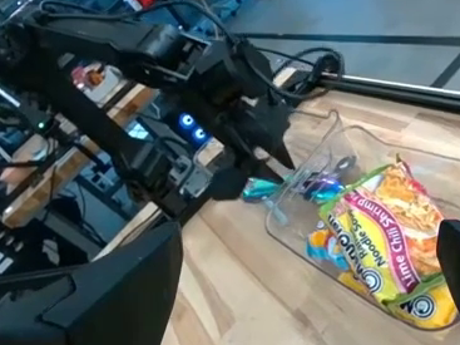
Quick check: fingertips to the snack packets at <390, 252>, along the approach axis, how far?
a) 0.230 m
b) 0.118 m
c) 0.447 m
a

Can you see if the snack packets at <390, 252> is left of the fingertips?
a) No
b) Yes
a

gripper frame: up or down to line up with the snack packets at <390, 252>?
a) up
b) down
b

